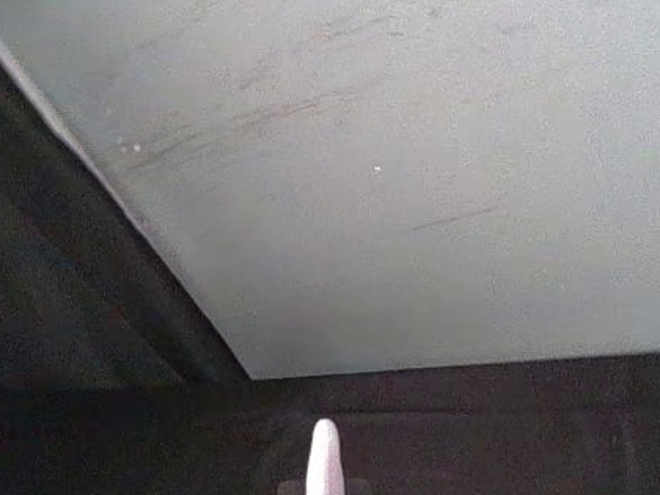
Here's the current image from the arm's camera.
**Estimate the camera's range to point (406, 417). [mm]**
434

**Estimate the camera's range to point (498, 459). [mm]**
374

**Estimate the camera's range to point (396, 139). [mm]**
714

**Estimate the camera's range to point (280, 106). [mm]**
741

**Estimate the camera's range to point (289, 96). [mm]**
729

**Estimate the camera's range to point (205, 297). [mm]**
1015

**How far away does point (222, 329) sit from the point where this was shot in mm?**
1049

